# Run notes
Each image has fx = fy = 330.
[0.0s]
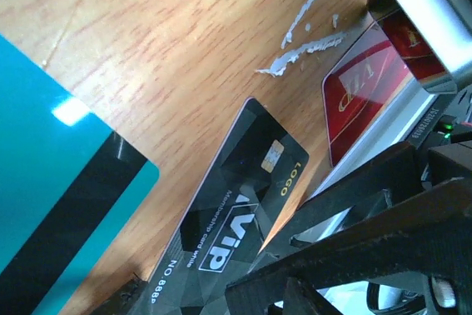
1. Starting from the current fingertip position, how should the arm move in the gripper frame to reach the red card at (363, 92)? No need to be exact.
67 millimetres right / 43 millimetres up / 84 millimetres forward
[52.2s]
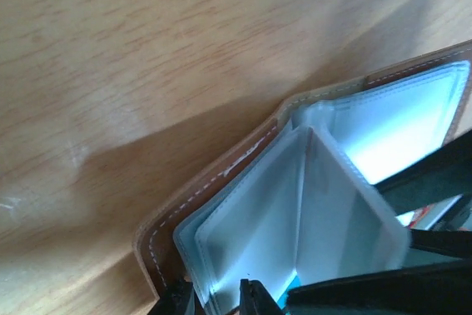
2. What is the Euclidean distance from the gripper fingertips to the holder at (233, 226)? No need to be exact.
about 23 millimetres
